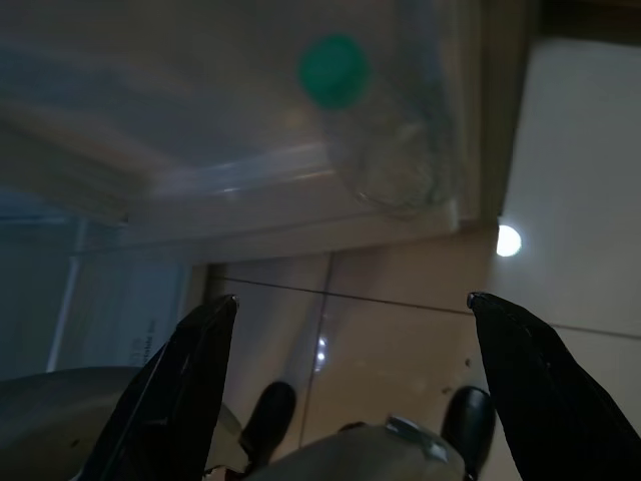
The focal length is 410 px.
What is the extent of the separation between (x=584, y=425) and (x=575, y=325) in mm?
636

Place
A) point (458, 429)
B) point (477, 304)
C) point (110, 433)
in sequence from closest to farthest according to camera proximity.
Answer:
point (110, 433)
point (477, 304)
point (458, 429)

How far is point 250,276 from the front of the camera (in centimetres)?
82.1

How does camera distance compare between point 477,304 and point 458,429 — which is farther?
point 458,429

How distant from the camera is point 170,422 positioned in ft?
0.230

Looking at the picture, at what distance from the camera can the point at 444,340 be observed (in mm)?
659

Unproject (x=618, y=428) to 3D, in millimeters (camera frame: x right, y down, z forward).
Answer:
(49, 32, 67)

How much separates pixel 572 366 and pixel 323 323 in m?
0.679

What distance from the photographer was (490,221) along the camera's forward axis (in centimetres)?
68.3

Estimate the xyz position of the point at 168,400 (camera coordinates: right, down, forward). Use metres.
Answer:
(-0.027, 0.029, 0.072)

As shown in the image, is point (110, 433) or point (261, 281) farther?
point (261, 281)

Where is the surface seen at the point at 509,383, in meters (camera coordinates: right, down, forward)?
(0.041, 0.033, 0.089)

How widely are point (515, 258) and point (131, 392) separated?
0.677 meters

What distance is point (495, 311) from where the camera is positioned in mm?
97

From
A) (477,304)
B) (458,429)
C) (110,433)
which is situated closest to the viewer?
(110,433)

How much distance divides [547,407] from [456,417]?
612 mm

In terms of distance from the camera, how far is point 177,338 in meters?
0.086

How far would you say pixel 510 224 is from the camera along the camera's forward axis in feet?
2.204

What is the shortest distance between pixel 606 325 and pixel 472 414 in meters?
0.233

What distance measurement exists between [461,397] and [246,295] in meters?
0.430

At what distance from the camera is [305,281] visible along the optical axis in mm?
775

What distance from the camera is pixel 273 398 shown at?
2.400ft

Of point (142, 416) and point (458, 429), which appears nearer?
point (142, 416)
